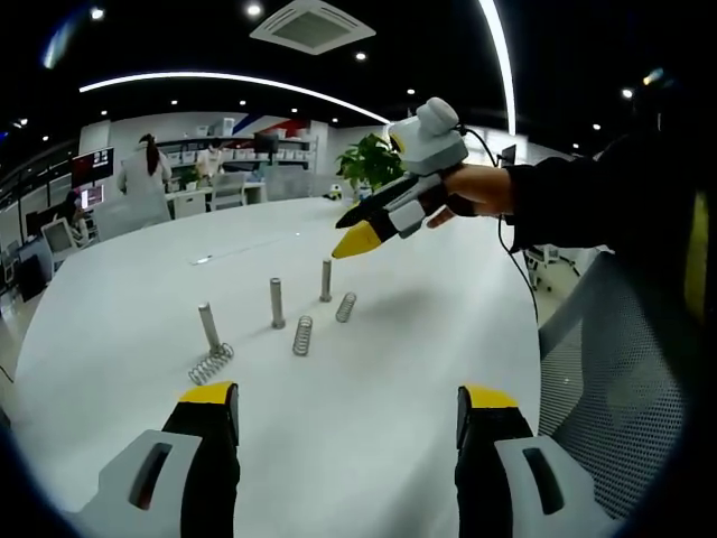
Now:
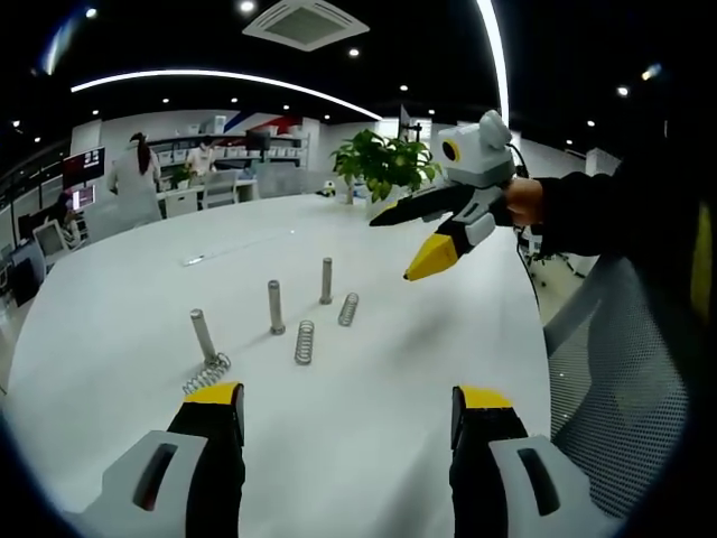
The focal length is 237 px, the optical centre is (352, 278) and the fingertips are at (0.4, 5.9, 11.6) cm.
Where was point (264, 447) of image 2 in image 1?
[264, 440]
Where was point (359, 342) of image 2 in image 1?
[356, 338]
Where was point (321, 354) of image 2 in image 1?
[319, 348]
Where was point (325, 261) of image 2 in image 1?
[325, 262]
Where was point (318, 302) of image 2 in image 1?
[318, 299]
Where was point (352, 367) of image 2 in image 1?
[346, 359]
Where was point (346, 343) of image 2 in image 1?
[344, 339]
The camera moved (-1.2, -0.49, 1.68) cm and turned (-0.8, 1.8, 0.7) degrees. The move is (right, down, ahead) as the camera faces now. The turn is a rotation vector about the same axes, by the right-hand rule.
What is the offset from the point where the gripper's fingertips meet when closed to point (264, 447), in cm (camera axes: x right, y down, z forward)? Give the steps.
In image 1: (264, 440)
Lens distortion: too large to triangulate
Depth ≈ 12.4 cm
Right of the camera ≈ -6.0 cm
Down from the camera ≈ 11.6 cm
From the fingertips = (right, down, depth) - fingertips = (-6.0, 11.6, 12.4) - (0.4, 5.9, 11.6) = (-6.4, 5.7, 0.8) cm
Between the fingers? no
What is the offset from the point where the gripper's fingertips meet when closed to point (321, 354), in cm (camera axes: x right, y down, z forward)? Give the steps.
In image 1: (319, 348)
Lens distortion: small
Without the rotation = (319, 348) rotated by (0.8, -1.8, -0.7) degrees = (312, 345)
Shift in x = 312 - 321 = -9 px, too small to triangulate
Depth ≈ 21.7 cm
Right of the camera ≈ -2.9 cm
Down from the camera ≈ 7.2 cm
From the fingertips = (right, down, depth) - fingertips = (-2.9, 7.2, 21.7) - (0.4, 5.9, 11.6) = (-3.3, 1.3, 10.1) cm
Between the fingers? no
